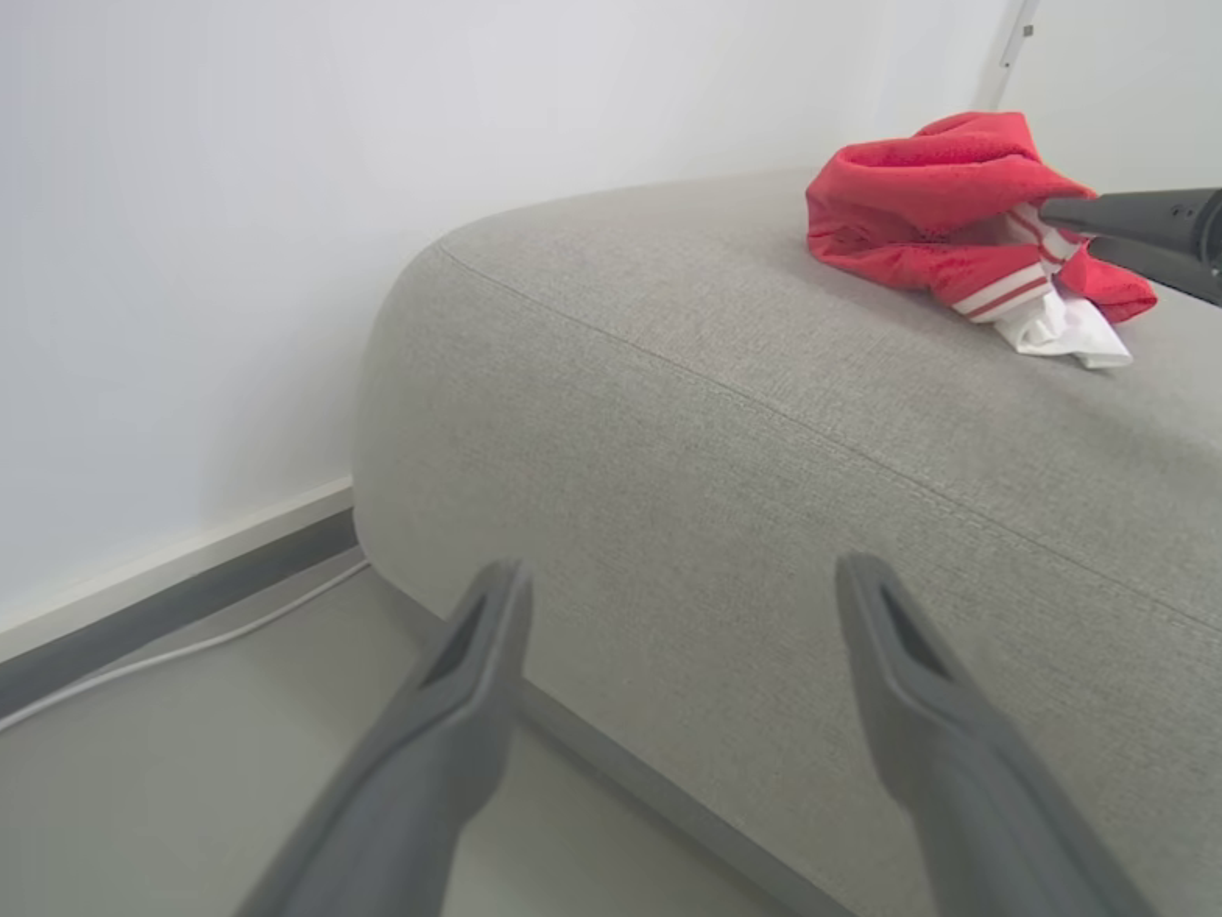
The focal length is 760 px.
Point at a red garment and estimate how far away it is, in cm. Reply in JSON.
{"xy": [921, 203], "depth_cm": 38.5}
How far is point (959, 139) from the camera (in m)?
0.386
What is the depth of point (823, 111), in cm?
106.3
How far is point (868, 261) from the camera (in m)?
0.423
